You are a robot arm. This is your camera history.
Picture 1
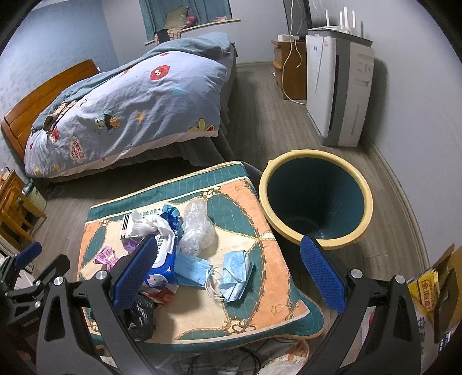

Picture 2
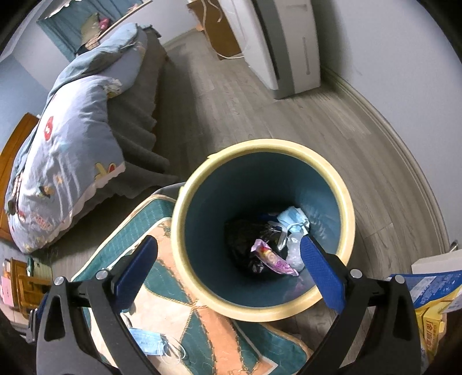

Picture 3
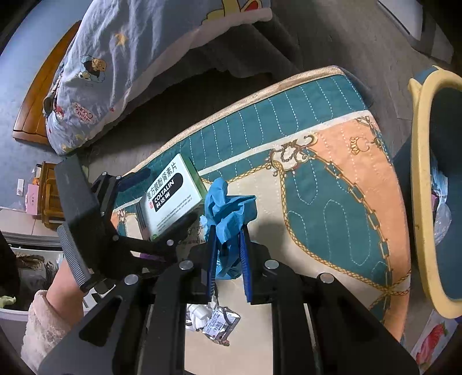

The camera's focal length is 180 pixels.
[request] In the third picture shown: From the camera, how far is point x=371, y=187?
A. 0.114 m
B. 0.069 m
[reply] A
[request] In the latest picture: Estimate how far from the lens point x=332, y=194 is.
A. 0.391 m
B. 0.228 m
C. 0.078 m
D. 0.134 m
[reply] D
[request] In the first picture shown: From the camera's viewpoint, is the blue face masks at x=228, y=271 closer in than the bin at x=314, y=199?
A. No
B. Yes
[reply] B
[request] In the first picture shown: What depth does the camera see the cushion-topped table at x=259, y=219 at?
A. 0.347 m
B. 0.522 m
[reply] A
